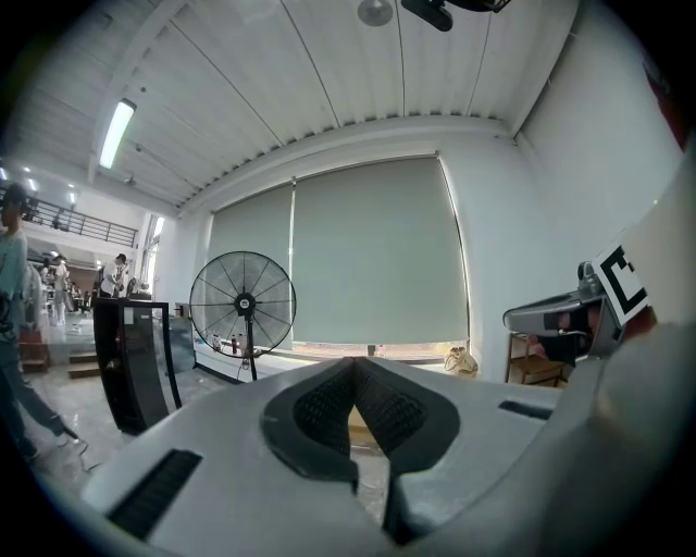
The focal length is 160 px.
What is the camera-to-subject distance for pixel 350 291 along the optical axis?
1.54 meters

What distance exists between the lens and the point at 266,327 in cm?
115.3

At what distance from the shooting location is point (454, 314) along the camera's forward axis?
1293mm

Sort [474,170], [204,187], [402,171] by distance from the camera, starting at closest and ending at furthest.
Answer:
[474,170] < [402,171] < [204,187]

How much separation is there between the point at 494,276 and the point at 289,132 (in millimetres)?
2491

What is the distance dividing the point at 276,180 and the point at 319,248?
115.5cm

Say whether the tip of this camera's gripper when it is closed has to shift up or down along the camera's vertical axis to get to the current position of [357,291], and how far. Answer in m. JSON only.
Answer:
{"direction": "down", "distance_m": 0.086}

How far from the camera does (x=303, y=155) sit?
1636 mm

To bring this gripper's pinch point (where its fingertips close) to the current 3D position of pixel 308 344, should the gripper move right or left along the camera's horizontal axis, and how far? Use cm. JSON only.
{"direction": "left", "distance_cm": 43.1}

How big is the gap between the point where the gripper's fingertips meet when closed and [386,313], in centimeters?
139.9

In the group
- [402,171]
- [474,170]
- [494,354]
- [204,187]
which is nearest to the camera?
[494,354]

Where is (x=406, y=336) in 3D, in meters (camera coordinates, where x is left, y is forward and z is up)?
(-0.505, 1.374, -0.539)

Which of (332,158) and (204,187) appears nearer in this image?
(332,158)

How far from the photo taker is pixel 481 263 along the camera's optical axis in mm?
1118

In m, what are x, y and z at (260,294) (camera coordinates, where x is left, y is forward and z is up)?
(0.669, 1.155, -0.137)

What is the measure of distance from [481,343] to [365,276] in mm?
1149

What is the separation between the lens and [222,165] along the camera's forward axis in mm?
1714

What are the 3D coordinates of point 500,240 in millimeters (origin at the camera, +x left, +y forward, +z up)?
(-1279, 1089, 297)

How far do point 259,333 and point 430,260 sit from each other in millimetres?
1551

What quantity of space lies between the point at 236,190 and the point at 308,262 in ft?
5.45

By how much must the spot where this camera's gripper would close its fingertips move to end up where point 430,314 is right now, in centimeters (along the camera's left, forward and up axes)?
(-70.2, 123.6, -28.8)

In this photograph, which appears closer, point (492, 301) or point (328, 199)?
point (492, 301)

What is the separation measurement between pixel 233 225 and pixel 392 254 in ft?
7.42

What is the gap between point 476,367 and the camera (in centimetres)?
99.2

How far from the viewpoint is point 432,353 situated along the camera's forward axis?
1.40 meters

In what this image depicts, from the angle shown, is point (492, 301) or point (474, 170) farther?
point (474, 170)

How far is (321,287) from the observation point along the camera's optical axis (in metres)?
1.62
